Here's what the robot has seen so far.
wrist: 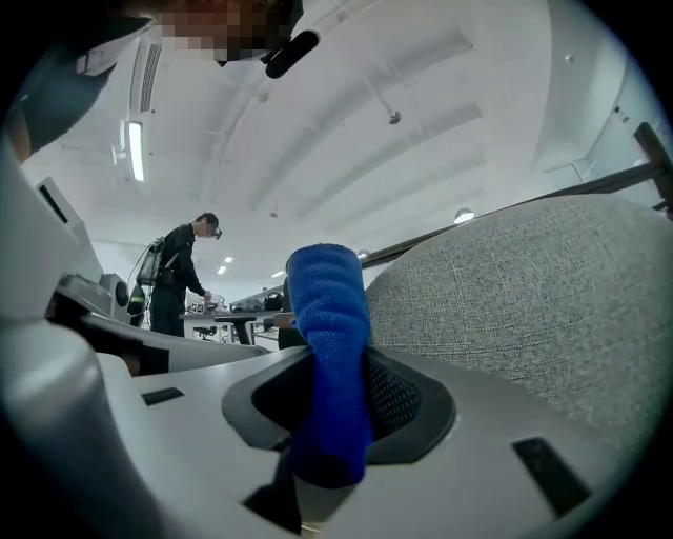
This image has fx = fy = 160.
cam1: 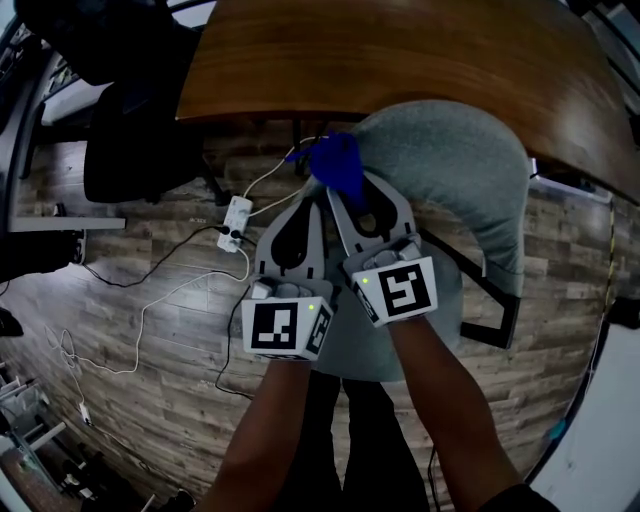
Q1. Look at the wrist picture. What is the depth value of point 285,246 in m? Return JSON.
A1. {"value_m": 5.93}

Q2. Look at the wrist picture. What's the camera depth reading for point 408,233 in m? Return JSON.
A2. {"value_m": 5.91}

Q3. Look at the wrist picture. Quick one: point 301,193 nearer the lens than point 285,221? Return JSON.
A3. {"value": true}

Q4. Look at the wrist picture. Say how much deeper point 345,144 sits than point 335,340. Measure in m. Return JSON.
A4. {"value_m": 2.55}

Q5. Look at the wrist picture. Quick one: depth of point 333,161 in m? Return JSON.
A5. {"value_m": 3.02}

